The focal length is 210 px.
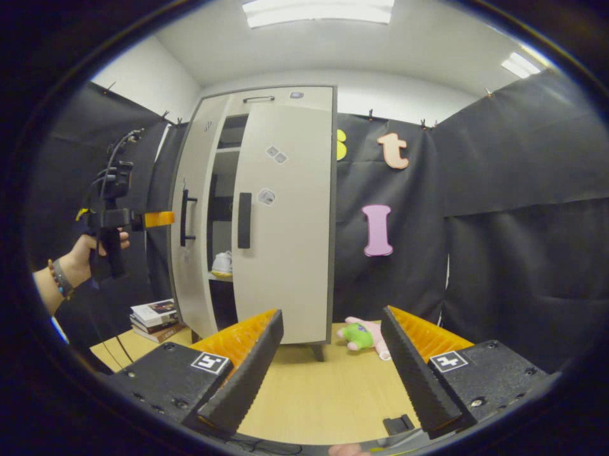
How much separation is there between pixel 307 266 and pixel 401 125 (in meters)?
1.289

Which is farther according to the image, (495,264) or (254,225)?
(495,264)

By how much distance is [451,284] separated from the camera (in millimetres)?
971

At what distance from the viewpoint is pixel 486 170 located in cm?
69.1

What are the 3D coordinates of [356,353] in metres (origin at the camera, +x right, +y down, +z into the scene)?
(0.181, 0.534, 0.600)

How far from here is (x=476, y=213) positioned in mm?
793

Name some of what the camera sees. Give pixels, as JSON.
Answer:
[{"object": "wooden floor", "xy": [325, 396]}]

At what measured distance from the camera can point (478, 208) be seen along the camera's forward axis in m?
0.781

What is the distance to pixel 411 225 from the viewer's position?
3.542ft

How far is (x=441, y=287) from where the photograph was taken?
1.024 meters

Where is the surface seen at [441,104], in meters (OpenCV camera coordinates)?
(1.134, -1.241, 1.119)

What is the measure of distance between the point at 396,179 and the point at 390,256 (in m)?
0.533

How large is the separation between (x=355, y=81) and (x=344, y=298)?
6.082ft

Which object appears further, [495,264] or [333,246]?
[495,264]

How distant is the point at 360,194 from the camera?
1.122 metres

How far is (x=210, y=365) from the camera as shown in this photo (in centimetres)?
6.1

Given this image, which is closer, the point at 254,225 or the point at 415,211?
the point at 254,225

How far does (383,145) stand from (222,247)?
3.762 feet
